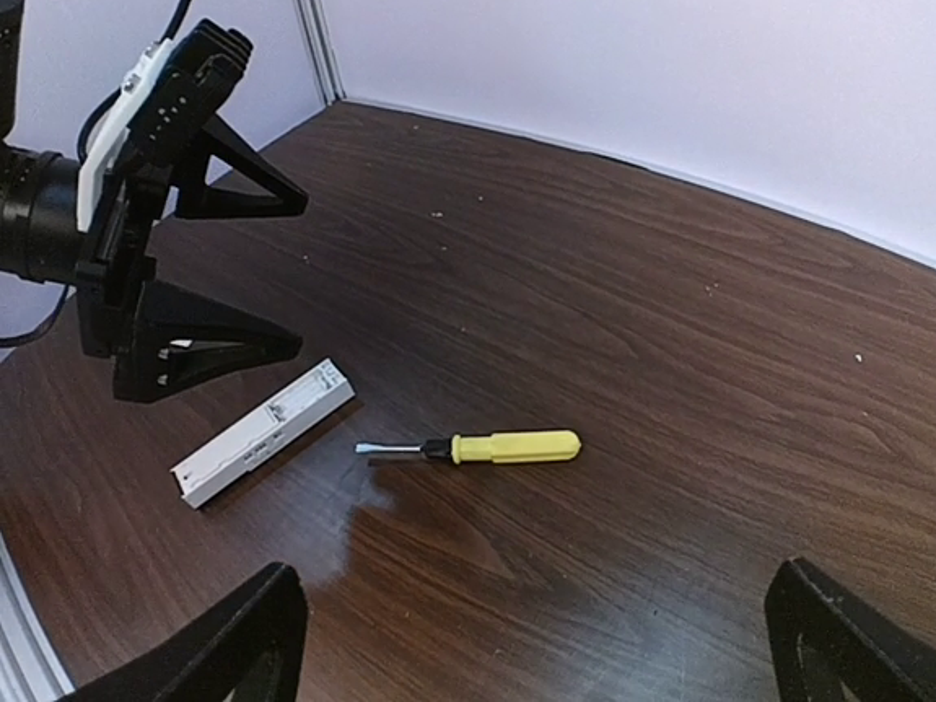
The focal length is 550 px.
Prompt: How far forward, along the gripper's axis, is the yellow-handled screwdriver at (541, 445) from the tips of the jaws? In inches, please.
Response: 8.6 inches

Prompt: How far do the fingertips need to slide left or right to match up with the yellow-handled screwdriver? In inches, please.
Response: 0.2 inches to the right

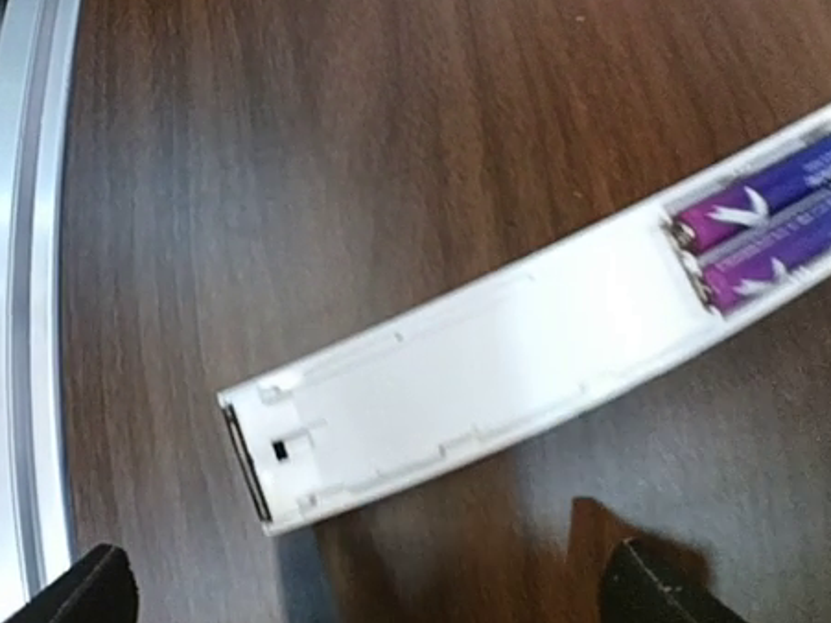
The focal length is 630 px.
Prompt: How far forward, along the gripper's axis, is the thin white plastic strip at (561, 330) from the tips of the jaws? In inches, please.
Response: 1.2 inches

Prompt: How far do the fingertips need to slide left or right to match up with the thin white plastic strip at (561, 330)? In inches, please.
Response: 1.4 inches to the right

